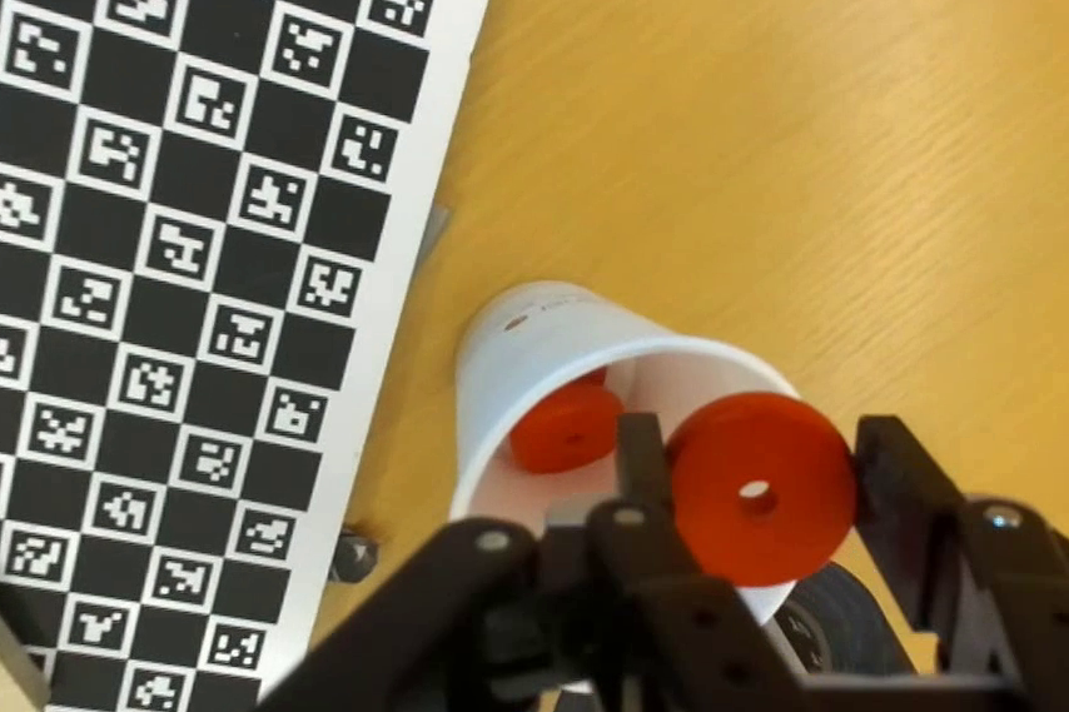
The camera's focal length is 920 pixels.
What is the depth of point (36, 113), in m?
0.231
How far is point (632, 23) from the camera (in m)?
0.276
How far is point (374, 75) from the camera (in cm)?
24.4
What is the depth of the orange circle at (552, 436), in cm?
28.4
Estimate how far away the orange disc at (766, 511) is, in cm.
17.2
